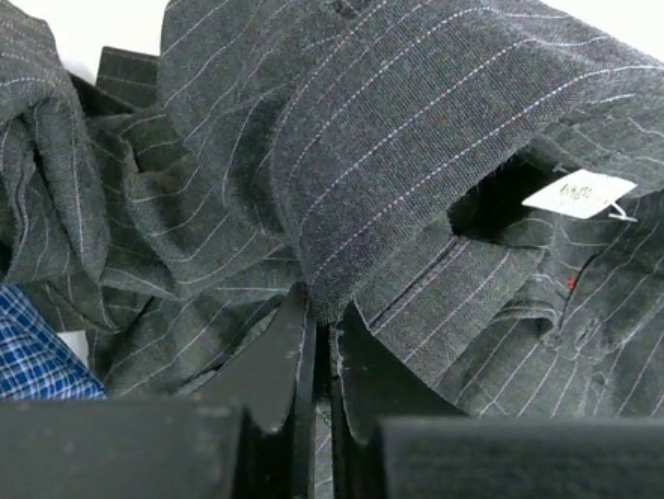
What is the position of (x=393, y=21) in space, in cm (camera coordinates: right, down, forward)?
(1.2, -4.4, 11.2)

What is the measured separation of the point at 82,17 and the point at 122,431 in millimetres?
293

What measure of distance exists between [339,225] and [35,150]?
11.1 centimetres

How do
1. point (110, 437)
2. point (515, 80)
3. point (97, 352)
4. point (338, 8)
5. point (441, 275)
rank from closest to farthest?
point (110, 437) → point (515, 80) → point (338, 8) → point (441, 275) → point (97, 352)

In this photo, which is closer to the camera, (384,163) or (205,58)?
(384,163)

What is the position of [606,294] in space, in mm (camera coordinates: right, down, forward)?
(120, 20, 260)

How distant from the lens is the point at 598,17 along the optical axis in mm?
344

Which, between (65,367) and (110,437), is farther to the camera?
(65,367)

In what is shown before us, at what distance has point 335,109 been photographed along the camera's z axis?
0.377 ft

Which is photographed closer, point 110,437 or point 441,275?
point 110,437

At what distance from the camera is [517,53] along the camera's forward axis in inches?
4.06

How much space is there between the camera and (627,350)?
27.5 centimetres

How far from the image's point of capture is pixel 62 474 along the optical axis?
0.033m

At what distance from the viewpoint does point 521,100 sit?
102mm

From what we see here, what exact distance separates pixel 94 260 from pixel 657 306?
8.93 inches

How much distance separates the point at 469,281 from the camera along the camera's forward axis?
7.27 inches

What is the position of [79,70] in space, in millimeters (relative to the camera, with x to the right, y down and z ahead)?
(-122, -86, 275)

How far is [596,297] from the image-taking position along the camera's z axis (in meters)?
0.259

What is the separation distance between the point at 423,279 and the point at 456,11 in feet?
0.288

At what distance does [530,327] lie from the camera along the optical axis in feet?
0.812

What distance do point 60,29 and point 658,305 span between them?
0.985 feet

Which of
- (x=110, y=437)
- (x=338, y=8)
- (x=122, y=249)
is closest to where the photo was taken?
(x=110, y=437)

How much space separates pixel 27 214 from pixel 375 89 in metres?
0.120
